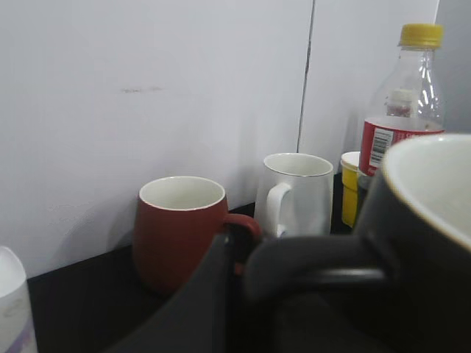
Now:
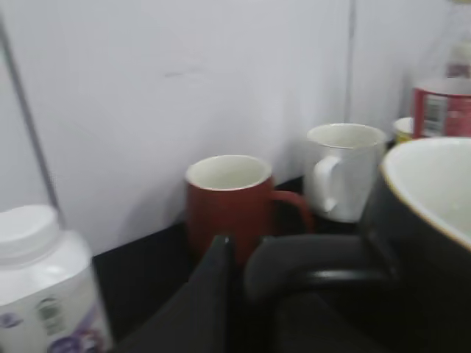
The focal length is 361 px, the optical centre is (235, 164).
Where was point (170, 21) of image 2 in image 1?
[58, 26]
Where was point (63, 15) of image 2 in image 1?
out of view
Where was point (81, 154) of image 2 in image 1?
out of view
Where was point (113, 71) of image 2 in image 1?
out of view
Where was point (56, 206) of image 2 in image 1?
out of view
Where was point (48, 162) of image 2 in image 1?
out of view
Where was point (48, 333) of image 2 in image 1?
out of view
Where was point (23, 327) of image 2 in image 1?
out of view
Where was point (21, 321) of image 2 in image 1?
out of view
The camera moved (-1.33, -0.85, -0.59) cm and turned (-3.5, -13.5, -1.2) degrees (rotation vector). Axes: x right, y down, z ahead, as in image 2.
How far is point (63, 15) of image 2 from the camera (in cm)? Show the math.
Match in image 1: out of view, so can't triangulate
Estimated depth ≈ 30.1 cm
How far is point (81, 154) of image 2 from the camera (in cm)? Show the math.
Match in image 1: out of view, so can't triangulate
Estimated depth ≈ 34.1 cm
